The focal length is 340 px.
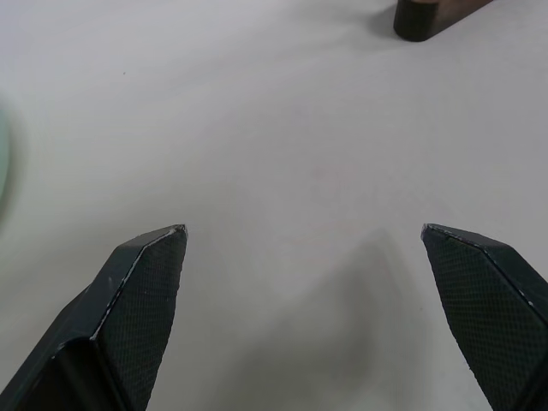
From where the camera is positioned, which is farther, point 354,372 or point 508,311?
point 354,372

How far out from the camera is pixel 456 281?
3.29 inches

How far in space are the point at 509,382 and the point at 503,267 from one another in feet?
0.07

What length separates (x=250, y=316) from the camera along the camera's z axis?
11.3 cm

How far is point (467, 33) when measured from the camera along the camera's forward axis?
18.0cm

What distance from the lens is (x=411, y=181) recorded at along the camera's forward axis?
0.14m

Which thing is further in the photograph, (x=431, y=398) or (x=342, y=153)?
(x=342, y=153)

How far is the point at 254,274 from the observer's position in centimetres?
12.1

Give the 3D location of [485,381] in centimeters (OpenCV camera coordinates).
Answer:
(4.5, 3.7, 7.1)

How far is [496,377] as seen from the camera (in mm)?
68

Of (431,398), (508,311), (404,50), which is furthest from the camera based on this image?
(404,50)

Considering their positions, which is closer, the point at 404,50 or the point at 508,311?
the point at 508,311

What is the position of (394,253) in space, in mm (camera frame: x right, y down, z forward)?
(43, 17, 120)

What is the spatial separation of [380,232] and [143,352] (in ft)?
0.29

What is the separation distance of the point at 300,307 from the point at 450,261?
0.05 m

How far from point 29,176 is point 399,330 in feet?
0.57

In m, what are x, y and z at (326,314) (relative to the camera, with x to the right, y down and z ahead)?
(0.017, 0.036, 0.112)

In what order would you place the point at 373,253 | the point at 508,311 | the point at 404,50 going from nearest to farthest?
1. the point at 508,311
2. the point at 373,253
3. the point at 404,50

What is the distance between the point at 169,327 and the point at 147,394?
17 millimetres

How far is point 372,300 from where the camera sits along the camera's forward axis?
0.11 m

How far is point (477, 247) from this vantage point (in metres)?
0.07

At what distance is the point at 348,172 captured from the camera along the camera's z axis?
0.14 meters

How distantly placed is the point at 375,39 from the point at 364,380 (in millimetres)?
169
